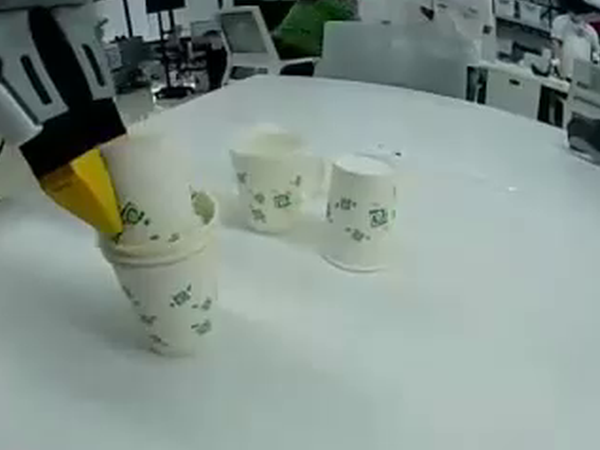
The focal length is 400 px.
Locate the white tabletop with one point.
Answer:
(570,362)

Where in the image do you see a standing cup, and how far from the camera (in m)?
(176,297), 0.216 m

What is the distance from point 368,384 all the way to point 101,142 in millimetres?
212

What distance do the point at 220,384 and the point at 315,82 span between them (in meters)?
1.043

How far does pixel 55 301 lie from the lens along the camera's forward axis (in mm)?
289

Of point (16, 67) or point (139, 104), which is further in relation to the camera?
point (139, 104)

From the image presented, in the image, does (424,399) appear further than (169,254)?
Yes

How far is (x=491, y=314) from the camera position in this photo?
0.980 feet

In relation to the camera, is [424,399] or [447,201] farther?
[447,201]

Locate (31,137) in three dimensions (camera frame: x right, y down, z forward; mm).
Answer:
(-112, -42, 139)

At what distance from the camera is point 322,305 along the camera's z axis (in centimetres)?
30.2

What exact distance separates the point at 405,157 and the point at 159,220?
47.5cm

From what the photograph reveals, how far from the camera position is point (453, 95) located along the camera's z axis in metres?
1.052

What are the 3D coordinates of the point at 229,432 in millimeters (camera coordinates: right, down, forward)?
(-36, 118, 202)

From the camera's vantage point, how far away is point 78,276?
320mm

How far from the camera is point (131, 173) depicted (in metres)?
0.176

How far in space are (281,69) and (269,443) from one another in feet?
6.611

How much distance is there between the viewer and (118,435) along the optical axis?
7.45 inches

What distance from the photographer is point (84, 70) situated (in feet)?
0.566
